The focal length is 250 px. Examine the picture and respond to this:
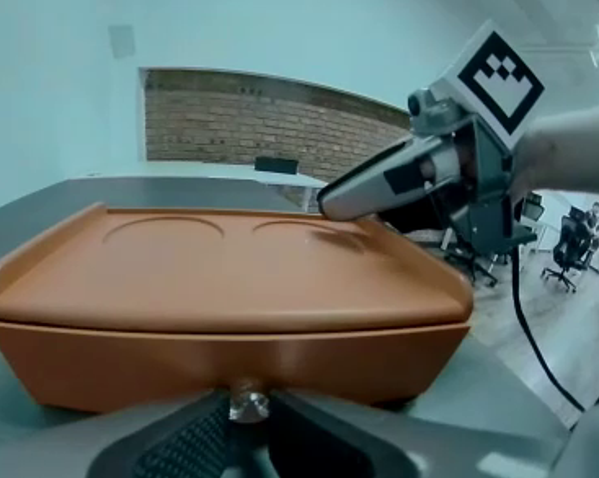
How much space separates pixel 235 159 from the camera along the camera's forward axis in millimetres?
1792

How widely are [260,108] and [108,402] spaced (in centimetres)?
196.5

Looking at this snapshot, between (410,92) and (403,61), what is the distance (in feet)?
0.88

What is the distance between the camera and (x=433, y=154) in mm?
162

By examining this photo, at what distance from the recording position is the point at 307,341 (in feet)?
0.33

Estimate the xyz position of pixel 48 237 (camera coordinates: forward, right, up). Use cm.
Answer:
(10.2, -14.8, 0.6)

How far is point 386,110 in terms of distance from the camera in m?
2.12

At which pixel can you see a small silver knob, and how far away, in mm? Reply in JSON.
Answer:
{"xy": [248, 403], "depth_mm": 92}

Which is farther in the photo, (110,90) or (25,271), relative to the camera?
(110,90)

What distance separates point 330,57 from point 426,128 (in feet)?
6.44

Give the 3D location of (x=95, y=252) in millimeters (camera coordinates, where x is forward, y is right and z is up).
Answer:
(109, -112, -4)

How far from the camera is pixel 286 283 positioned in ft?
0.39

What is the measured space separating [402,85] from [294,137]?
1.06m

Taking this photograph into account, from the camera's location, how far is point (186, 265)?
0.12 m

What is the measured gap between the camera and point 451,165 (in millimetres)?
164

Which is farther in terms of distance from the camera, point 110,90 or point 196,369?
point 110,90

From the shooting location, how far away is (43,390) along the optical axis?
0.237ft

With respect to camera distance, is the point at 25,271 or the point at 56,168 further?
the point at 56,168
